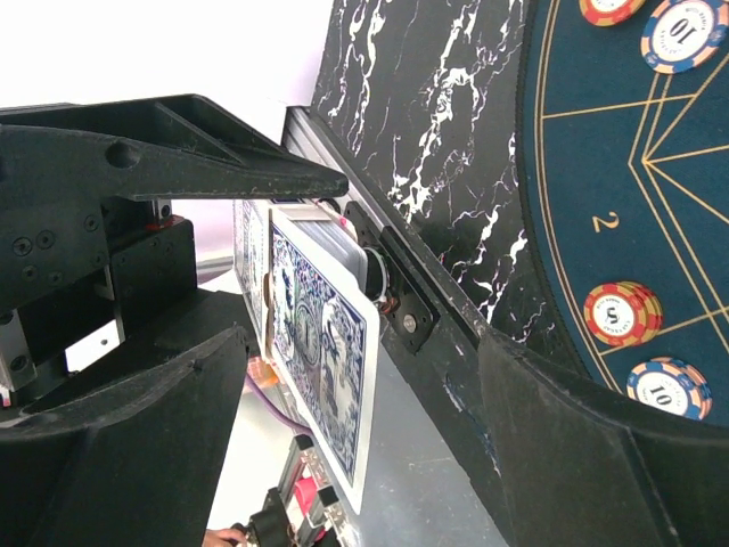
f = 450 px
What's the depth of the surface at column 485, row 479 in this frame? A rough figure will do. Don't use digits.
forty-three centimetres
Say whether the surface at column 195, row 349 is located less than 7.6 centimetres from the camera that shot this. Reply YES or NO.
NO
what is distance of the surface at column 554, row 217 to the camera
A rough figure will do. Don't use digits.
thirty-two centimetres
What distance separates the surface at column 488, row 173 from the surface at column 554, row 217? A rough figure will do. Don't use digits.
seven centimetres
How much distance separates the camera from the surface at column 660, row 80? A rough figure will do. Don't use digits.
twenty-five centimetres
